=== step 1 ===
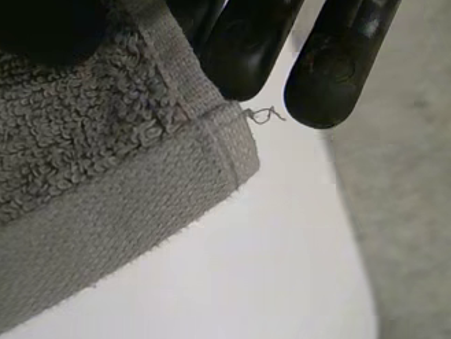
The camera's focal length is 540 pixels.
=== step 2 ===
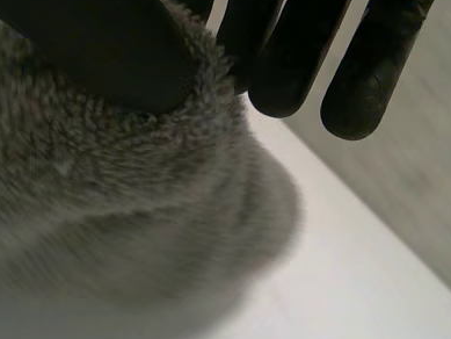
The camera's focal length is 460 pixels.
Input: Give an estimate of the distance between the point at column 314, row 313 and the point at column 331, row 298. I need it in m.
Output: Just about 0.036 meters.
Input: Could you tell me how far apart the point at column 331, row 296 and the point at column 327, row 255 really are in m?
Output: ~0.052 meters
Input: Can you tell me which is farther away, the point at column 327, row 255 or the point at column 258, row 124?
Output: My answer is the point at column 258, row 124.
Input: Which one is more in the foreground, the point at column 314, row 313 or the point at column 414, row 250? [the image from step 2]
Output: The closer one is the point at column 314, row 313.
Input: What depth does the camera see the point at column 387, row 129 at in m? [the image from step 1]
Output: About 0.597 meters from the camera.
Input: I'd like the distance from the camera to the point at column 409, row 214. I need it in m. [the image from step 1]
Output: Roughly 0.619 meters.
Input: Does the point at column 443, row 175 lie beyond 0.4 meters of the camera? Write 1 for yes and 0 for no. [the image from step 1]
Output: 1
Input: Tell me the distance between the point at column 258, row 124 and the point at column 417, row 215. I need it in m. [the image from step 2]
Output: It's about 0.236 meters.
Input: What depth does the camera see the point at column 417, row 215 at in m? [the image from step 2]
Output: The camera is 0.605 meters from the point at column 417, row 215.
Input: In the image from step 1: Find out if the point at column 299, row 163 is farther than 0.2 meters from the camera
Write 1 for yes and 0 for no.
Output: 1
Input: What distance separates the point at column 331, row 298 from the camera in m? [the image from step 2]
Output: Looks like 0.463 meters.
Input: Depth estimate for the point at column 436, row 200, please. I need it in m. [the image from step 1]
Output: Its depth is about 0.604 meters.
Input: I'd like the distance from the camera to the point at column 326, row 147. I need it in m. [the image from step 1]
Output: That's 0.622 meters.
